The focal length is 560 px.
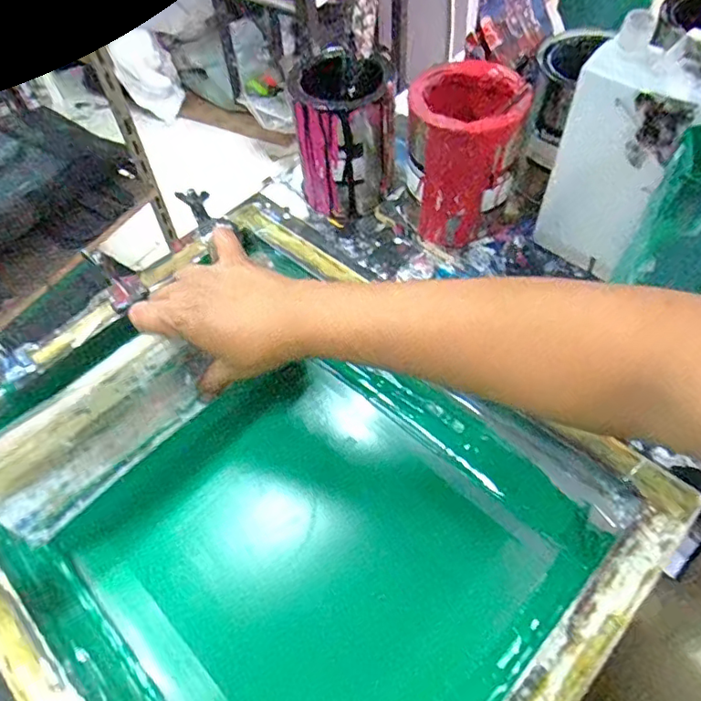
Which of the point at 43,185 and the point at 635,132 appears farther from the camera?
the point at 43,185

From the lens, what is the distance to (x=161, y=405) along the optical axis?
44.2cm

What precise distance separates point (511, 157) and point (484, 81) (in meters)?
0.08

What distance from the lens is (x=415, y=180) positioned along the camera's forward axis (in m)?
0.56

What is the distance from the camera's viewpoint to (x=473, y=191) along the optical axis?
533mm

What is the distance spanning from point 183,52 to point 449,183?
6.435 feet

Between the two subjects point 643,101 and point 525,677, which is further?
point 643,101

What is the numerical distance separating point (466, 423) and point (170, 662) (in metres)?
0.29

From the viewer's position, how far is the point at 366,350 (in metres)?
0.36

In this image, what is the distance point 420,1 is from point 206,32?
77.3 centimetres

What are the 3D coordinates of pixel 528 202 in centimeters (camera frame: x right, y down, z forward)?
(19.5, -16.2, 60.7)

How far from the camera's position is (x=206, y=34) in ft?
6.63

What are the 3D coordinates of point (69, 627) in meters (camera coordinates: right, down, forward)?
(-0.206, 0.203, 0.407)

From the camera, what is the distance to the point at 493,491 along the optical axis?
44.2 centimetres

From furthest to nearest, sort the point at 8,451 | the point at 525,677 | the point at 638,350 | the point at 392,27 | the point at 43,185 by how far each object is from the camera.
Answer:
the point at 392,27 > the point at 43,185 > the point at 8,451 > the point at 525,677 > the point at 638,350

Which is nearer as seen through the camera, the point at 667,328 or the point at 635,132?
the point at 667,328

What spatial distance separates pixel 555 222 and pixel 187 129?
6.815 ft

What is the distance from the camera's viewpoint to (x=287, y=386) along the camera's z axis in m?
0.52

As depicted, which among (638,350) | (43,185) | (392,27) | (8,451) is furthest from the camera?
(392,27)

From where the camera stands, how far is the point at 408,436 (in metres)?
0.48

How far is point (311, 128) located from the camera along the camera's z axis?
56.8 cm

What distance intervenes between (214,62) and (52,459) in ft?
6.77

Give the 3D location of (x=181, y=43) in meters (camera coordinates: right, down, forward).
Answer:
(-0.632, -1.146, 2.074)
